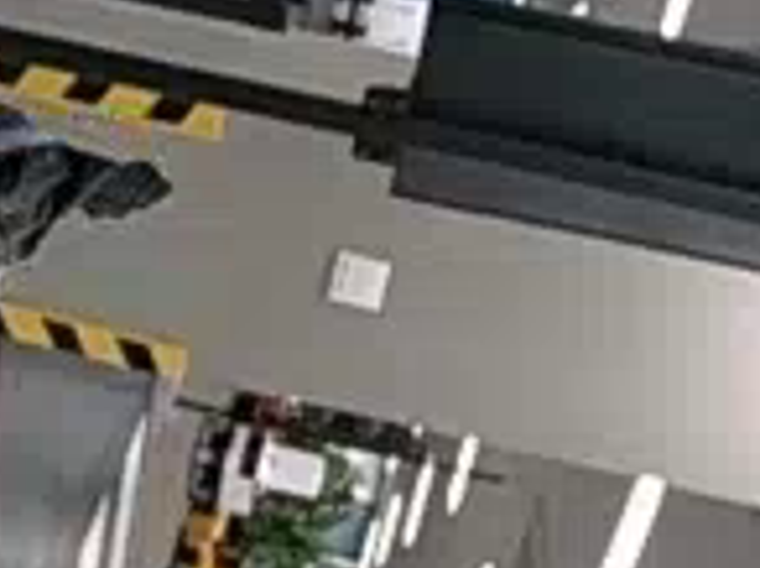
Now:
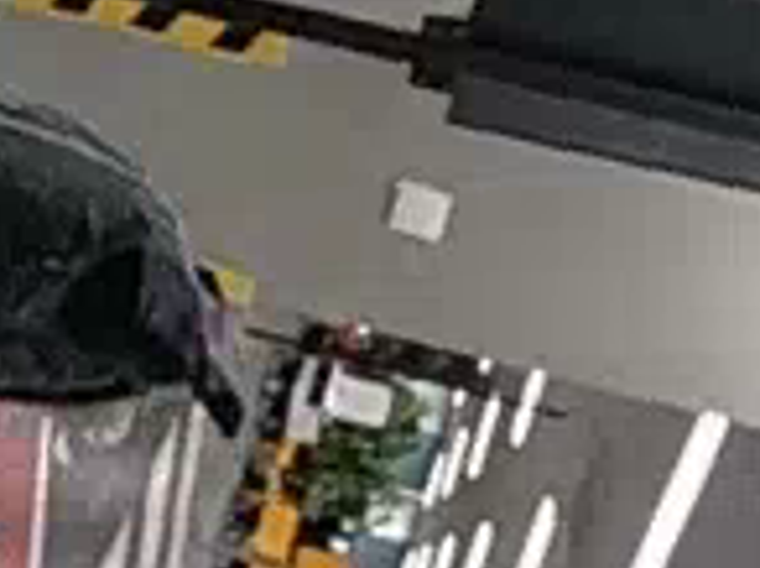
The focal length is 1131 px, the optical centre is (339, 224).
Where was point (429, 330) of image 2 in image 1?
[363, 399]
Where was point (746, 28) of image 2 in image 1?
[685, 97]
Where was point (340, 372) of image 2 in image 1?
[272, 442]
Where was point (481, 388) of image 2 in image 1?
[415, 453]
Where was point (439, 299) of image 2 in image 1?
[379, 369]
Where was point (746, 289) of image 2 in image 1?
[686, 354]
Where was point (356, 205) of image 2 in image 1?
[296, 278]
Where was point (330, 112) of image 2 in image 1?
[267, 183]
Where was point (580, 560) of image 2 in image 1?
out of view
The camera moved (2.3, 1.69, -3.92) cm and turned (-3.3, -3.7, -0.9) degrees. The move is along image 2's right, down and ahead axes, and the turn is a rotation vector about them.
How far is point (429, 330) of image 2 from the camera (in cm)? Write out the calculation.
In image 1: (363, 399)
Lens distortion: small
Without the rotation = (363, 399) rotated by (3.3, 3.7, 0.9) degrees = (434, 334)
Shift in x = 434 − 429 = 5 px, too small to triangulate
Estimated depth ≈ 272.2 cm
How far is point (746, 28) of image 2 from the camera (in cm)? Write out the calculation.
In image 1: (685, 97)
Lens distortion: small
Without the rotation = (685, 97) rotated by (3.3, 3.7, 0.9) degrees = (772, 33)
Shift in x = 772 − 746 = 26 px
Pixels from centre = 772 − 339 = 433 px
Depth = (focal length × move right − pixels from centre × move ahead) / shift = (1131 × 2.3 − 433 × (-3.92)) / 26 = (2601.3 − (-1697.36)) / 26 = 4298.66 / 26 = 165.3 cm
